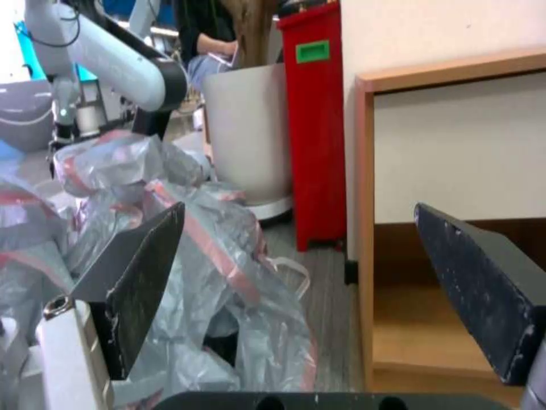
**Estimate, in the real 3D scene, the distance from the spot at pixel (76, 244) to the spot at pixel (463, 26). A rough figure will do. Tell me briefly.**
Close to 977 millimetres.

**Which sits in front relative to the camera, the spot at pixel (174, 315) or the spot at pixel (76, 244)? Answer in a sentence.**
The spot at pixel (174, 315) is the nearer one.

**Is it more than 900 millimetres from the camera to the spot at pixel (463, 26)? (yes/no)**
no

**Find the distance between the spot at pixel (174, 315) and the spot at pixel (327, 47). A rough figure will do. Tell me briefly.**
680 millimetres or so.

**what is distance between the spot at pixel (244, 155) and the spot at pixel (196, 324)
A rough figure will do. Tell me briefly.**
Around 598 millimetres, point to point.

